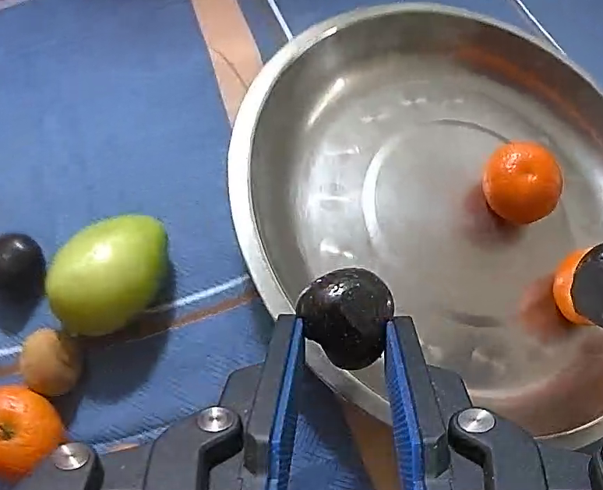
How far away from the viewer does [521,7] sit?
306 mm

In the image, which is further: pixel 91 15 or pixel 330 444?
pixel 91 15

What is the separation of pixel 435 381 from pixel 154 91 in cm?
19.0

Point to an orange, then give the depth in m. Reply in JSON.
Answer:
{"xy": [15, 428], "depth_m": 0.133}

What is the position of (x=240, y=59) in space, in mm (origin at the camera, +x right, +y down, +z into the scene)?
(-32, -94, 231)

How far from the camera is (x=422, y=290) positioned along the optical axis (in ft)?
0.663

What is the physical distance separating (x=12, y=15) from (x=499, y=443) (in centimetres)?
32.2

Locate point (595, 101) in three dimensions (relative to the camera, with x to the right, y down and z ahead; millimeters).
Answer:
(171, -81, 232)

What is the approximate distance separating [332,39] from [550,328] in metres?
0.174

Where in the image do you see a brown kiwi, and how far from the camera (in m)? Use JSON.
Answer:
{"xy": [51, 361], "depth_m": 0.152}

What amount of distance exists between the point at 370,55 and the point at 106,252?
164 mm

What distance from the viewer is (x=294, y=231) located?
0.199m

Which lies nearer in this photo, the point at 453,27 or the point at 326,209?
the point at 326,209

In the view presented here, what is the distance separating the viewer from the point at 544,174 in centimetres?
19.5

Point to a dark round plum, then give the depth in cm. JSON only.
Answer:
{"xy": [343, 304], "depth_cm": 12.6}

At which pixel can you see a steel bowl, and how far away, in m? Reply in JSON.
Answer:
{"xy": [269, 121], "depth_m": 0.197}

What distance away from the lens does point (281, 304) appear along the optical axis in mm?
158

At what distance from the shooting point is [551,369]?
7.53 inches

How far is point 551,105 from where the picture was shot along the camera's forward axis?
247mm

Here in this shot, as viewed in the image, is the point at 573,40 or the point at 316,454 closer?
the point at 316,454

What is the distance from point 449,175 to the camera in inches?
9.02
